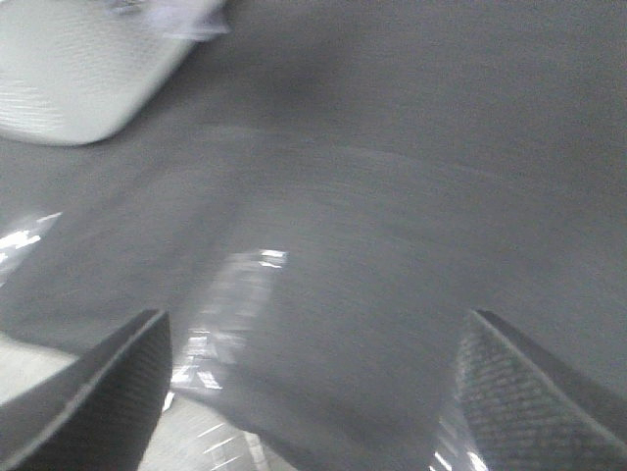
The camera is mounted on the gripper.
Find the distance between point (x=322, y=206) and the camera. 0.468 m.
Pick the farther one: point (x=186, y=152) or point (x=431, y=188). Point (x=186, y=152).
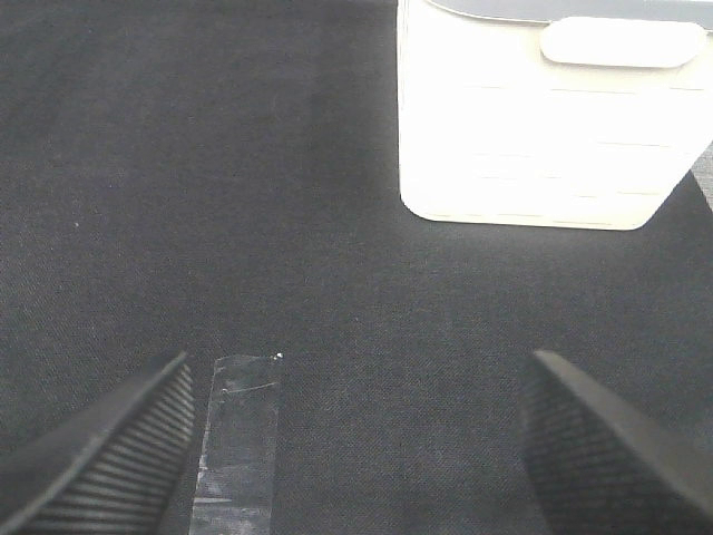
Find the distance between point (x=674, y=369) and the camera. 0.386 m.
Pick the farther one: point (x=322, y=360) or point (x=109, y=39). Point (x=109, y=39).
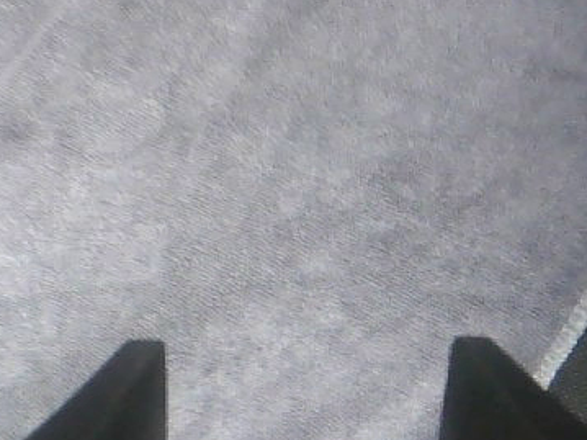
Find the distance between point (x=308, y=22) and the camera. 0.267 m.
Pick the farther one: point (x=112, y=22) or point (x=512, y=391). Point (x=112, y=22).
